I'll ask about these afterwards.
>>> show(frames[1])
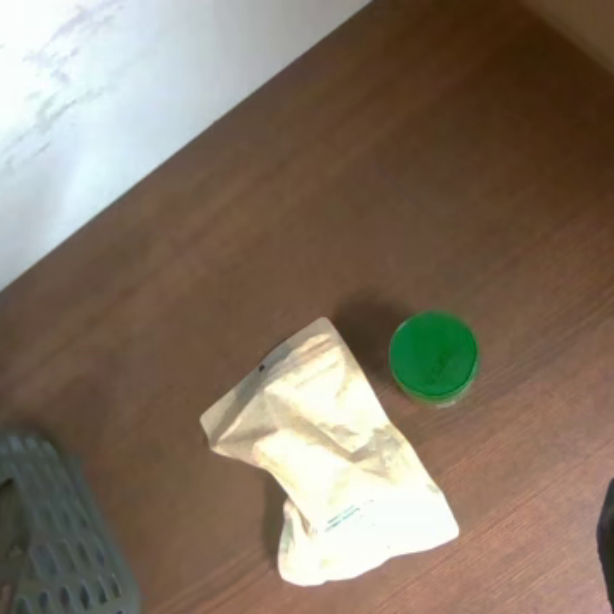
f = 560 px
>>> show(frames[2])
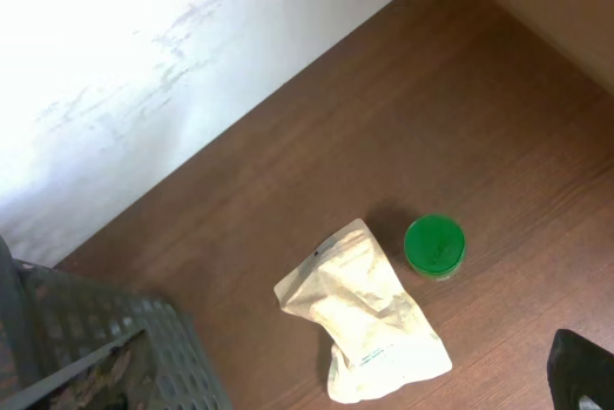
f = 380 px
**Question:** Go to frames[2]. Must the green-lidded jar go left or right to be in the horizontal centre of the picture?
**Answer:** Left.

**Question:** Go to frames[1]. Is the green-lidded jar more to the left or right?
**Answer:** Right.

